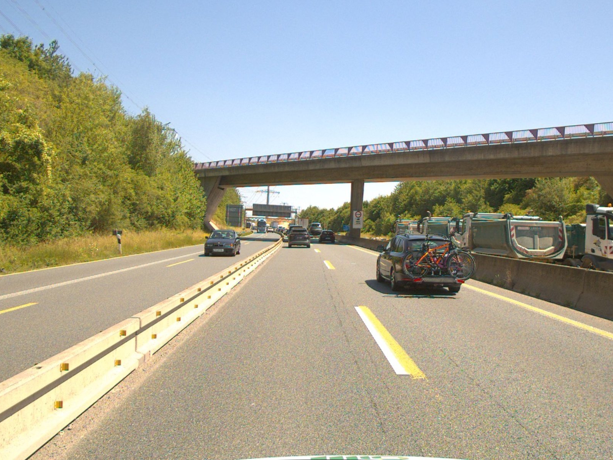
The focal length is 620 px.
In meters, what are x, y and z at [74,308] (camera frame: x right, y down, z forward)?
(-4.30, 1.39, 11.64)

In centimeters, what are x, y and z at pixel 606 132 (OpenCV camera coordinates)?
(2296, -712, 4660)

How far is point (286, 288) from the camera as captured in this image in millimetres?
16114

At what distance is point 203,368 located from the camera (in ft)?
23.1

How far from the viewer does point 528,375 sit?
259 inches

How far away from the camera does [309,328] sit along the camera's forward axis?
31.3 ft

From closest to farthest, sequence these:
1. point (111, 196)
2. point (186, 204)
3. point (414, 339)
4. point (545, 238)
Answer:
point (414, 339) → point (545, 238) → point (111, 196) → point (186, 204)

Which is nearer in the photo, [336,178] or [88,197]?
[88,197]

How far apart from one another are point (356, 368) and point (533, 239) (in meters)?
21.4

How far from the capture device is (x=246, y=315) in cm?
1089

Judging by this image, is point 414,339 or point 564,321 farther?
point 564,321

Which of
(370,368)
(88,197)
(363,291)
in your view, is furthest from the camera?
(88,197)

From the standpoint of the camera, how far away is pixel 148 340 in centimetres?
742

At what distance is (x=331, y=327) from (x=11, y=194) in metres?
20.3

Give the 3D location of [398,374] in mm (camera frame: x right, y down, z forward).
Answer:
(987, 1472, 6600)

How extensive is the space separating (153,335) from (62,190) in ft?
80.3

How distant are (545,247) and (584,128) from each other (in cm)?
2521

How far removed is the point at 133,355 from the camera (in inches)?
259

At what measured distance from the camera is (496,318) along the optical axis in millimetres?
10860

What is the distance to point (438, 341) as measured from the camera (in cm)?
866

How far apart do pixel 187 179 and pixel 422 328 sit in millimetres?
72961

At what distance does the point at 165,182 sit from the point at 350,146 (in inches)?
894
